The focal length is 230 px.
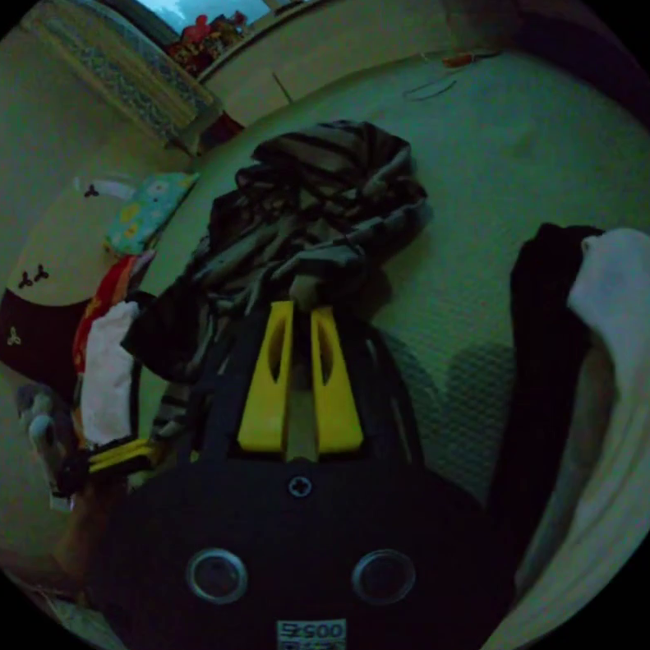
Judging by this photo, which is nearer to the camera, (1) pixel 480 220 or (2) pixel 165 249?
(1) pixel 480 220

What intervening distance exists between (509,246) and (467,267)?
6.1 centimetres

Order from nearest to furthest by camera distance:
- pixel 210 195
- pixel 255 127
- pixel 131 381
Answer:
pixel 131 381 → pixel 210 195 → pixel 255 127

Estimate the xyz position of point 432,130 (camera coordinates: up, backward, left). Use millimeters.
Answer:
(395, -348, -232)

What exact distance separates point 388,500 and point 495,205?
1.121 ft

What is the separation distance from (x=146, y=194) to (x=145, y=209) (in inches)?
5.84

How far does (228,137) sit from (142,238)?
1.094m

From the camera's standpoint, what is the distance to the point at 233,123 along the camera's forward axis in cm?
119.7

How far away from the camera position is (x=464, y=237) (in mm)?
242

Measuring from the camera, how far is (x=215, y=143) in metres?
1.350

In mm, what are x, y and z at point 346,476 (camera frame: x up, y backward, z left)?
(-37, -50, -6)

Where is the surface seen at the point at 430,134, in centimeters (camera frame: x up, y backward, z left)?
(37.8, -34.5, -22.1)

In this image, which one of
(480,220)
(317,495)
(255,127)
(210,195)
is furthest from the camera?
(255,127)

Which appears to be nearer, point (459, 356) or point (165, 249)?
point (459, 356)

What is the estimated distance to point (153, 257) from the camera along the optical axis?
2.826 feet

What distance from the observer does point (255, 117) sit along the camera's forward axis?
1158mm

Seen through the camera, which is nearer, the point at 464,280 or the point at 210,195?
the point at 464,280

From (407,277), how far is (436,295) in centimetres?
4.1

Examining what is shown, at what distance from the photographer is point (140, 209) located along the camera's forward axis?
36.06 inches

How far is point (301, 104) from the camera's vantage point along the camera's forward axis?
0.877 m

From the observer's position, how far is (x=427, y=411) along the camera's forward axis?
0.193m

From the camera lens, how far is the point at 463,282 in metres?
0.225

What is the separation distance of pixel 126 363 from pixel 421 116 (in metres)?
0.960
